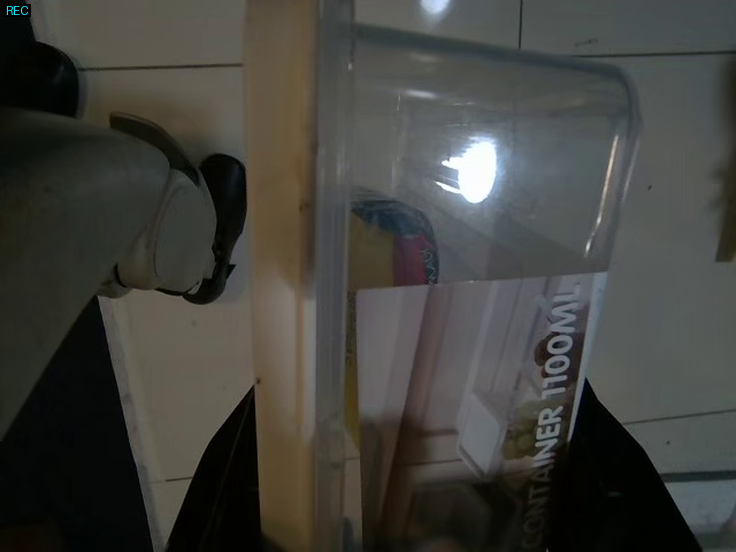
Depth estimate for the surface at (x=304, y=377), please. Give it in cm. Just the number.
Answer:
6.3
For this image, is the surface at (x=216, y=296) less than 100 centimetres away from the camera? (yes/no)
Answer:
yes
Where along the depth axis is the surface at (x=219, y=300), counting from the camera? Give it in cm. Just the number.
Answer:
61.9
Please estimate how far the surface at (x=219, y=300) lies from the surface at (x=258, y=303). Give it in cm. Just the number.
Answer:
58.6
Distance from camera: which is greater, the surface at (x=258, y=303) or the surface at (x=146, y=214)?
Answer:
surface at (x=146, y=214)
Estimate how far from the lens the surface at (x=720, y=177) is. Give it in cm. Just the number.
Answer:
66.1
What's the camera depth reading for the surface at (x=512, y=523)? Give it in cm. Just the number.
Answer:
7.5
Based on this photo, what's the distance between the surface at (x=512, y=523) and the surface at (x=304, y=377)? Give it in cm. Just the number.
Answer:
4.3
